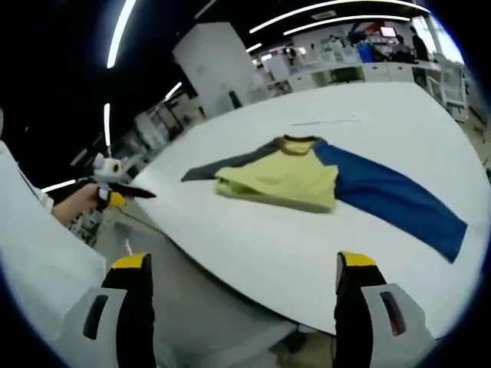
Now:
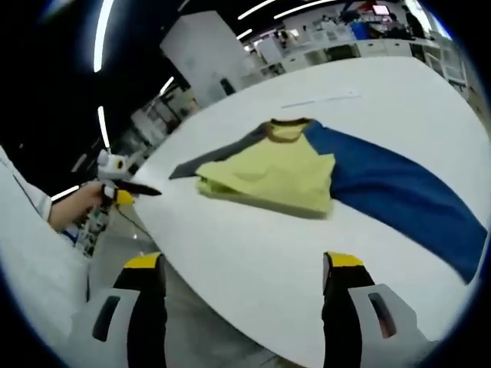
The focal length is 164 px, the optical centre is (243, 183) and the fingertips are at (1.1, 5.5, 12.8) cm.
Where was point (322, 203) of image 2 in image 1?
[327, 202]
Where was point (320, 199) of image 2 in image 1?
[325, 199]
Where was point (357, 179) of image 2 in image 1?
[356, 184]
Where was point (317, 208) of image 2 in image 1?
[324, 205]
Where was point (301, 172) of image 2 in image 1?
[310, 179]
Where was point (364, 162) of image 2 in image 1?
[361, 172]
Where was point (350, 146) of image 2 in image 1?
[352, 160]
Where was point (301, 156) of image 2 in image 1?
[310, 167]
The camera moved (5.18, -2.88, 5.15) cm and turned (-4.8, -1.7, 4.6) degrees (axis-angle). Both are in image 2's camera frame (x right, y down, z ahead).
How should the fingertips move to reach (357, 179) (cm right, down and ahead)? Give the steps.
Match in image 1: (356, 184)
Lens distortion: large, but it mostly cancels out here
Without the rotation = (356, 184) rotated by (4.8, 1.7, -4.6) degrees = (363, 161)
Parallax in y = 161 − 179 = -18 px
Pixels from centre = 161 − 183 = -22 px
Depth = (focal length × move down − pixels from centre × move ahead) / parallax = (164 × (-2.88) − (-22) × 5.15) / (-18) = (-472.32 − (-113.3)) / (-18) = -359.02 / (-18) = 19.9 cm
Right of the camera ≈ 16.8 cm
Down from the camera ≈ -0.7 cm
From the fingertips = (right, down, depth) − fingertips = (16.8, -0.7, 19.9) − (1.1, 5.5, 12.8) = (15.7, -6.2, 7.1) cm
Would closing now pinch that exact spot? no
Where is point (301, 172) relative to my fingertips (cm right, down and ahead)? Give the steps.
Match in image 1: (310, 179)
Lens distortion: too large to triangulate
Depth ≈ 23.2 cm
Right of the camera ≈ 8.7 cm
Down from the camera ≈ -1.7 cm
From the fingertips = (right, down, depth) − fingertips = (8.7, -1.7, 23.2) − (1.1, 5.5, 12.8) = (7.6, -7.2, 10.4) cm
Would closing now pinch that exact spot? no
